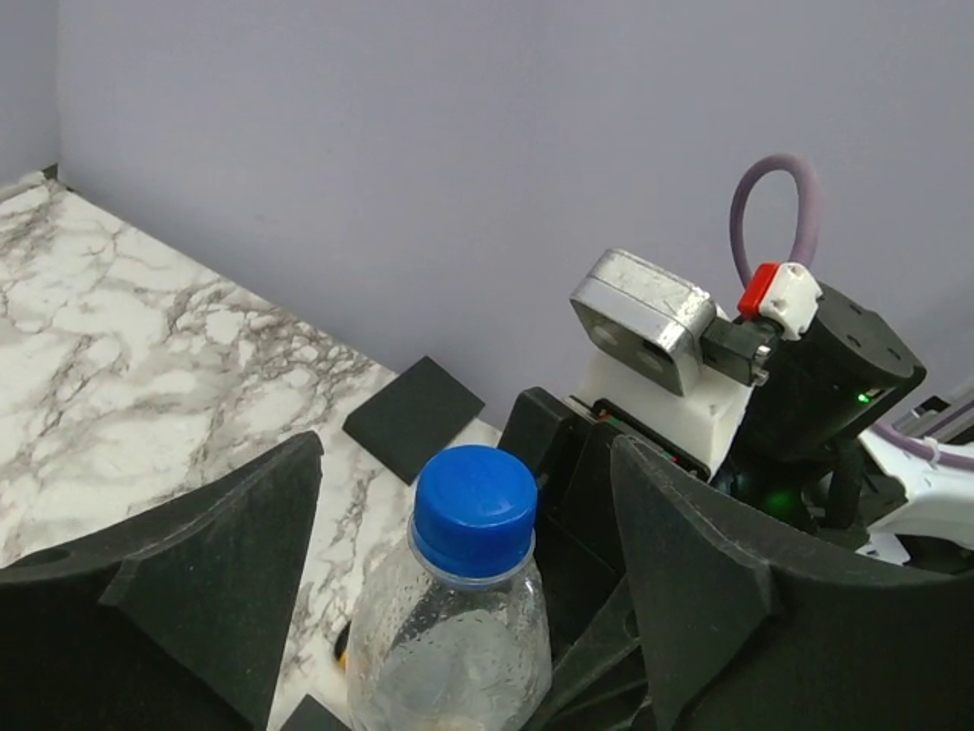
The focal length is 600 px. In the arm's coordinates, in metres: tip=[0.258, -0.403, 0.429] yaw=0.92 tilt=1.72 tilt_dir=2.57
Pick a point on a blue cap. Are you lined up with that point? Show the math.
Blue cap: at (475, 509)
Where the gripper would land if lowered straight down: (459, 457)
Error right in the picture ~ 0.004 m
Error up in the picture ~ -0.016 m
Picture right, in the arm's axes = (cos(yaw), sin(yaw)) = (cos(0.92), sin(0.92)) = (0.606, 0.796)
Picture up, in the arm's axes = (-sin(yaw), cos(yaw)) = (-0.796, 0.606)
Move = error right * picture right + error up * picture up = 0.004 * (0.606, 0.796) + (-0.016) * (-0.796, 0.606) = (0.015, -0.007) m
Goal = tip + move = (0.258, -0.403) + (0.015, -0.007) = (0.273, -0.410) m
Distance to move = sqrt(0.015**2 + (-0.007)**2) = 0.017 m
Lined up (within 0.02 m)? 0.017 < 0.02, so yes
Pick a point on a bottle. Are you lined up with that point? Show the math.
Bottle: at (448, 640)
Where the gripper would land if lowered straight down: (459, 457)
Error right in the picture ~ 0.013 m
Error up in the picture ~ -0.030 m
Picture right, in the arm's axes = (cos(yaw), sin(yaw)) = (cos(0.92), sin(0.92)) = (0.606, 0.796)
Picture up, in the arm's axes = (-sin(yaw), cos(yaw)) = (-0.796, 0.606)
Move = error right * picture right + error up * picture up = 0.013 * (0.606, 0.796) + (-0.030) * (-0.796, 0.606) = (0.032, -0.008) m
Goal = tip + move = (0.258, -0.403) + (0.032, -0.008) = (0.290, -0.411) m
Distance to move = sqrt(0.032**2 + (-0.008)**2) = 0.033 m
Lined up (within 0.02 m)? 0.033 >= 0.02, so no
